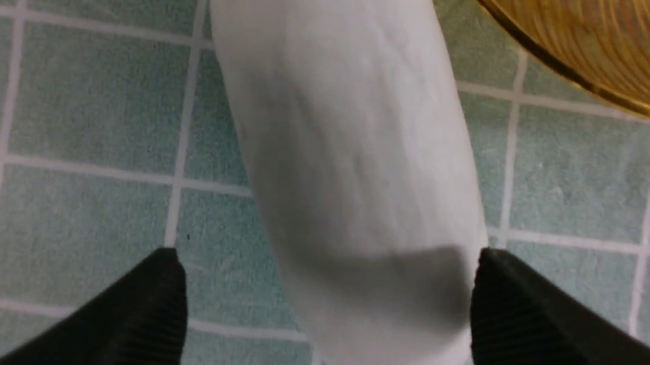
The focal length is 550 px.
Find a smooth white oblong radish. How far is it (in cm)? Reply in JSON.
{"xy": [341, 126], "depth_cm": 11.0}
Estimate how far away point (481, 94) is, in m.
0.163
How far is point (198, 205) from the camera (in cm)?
15.8
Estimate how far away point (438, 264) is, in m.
0.115
